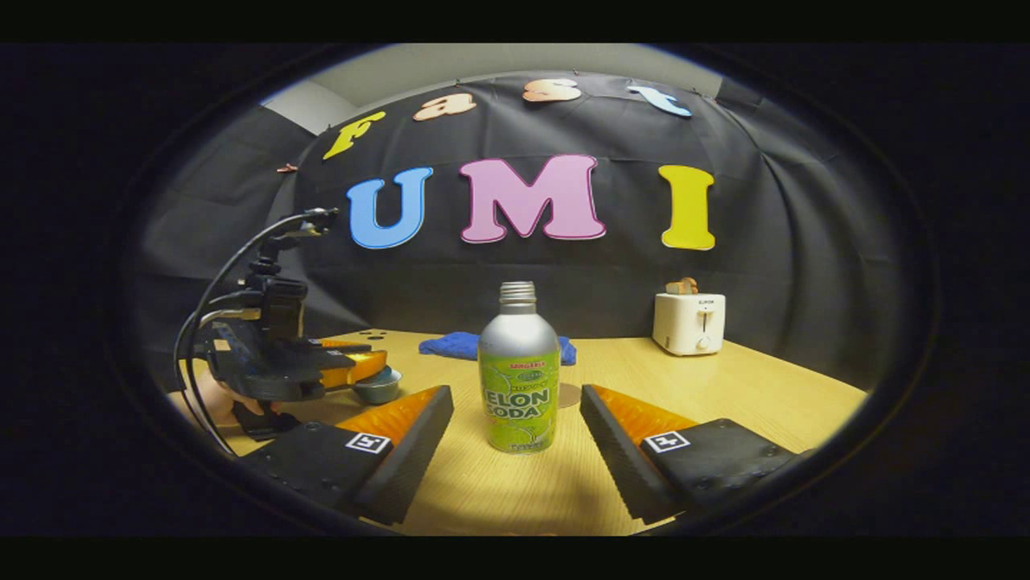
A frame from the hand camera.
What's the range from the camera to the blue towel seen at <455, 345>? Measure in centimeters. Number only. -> 58.1
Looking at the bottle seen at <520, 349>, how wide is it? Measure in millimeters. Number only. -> 64
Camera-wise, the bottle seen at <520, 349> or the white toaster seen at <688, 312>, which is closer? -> bottle
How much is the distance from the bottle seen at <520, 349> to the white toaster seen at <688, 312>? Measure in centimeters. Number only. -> 47.9
